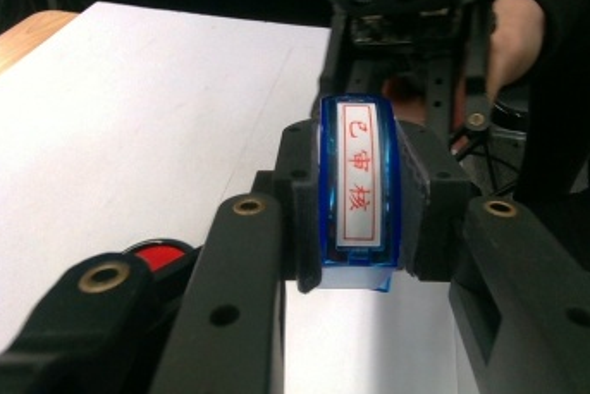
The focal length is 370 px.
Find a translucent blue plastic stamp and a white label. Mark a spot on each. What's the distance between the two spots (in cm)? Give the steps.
Translucent blue plastic stamp: at (360, 202), depth ≈ 10.1 cm
White label: at (356, 126), depth ≈ 10.6 cm
Difference across the image ≈ 2.1 cm
Depth difference = 10.6 − 10.1 = 0.5 cm
Straight-line distance = √(difference across the image² + depth difference²) = √(2.1² + 0.5²) = 2.2 cm
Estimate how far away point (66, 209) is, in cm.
29.5
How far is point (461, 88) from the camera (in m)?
0.16
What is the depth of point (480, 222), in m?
0.07
